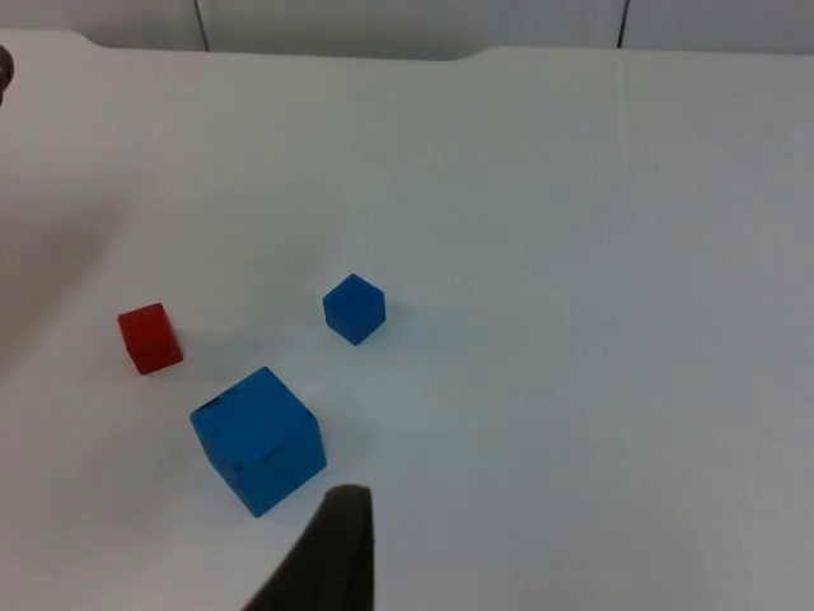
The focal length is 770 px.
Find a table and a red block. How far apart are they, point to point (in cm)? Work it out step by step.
Table: pixel (574, 190), depth ≈ 59.4 cm
Red block: pixel (150, 339), depth ≈ 47.5 cm
Difference across the image ≈ 30.6 cm
Depth difference = 59.4 − 47.5 = 11.9 cm
Straight-line distance = √(difference across the image² + depth difference²) = √(30.6² + 11.9²) = 32.8 cm
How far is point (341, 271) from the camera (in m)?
0.546
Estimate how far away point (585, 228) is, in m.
0.567
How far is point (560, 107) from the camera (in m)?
0.666
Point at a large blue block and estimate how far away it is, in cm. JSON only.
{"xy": [258, 439], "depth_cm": 40.0}
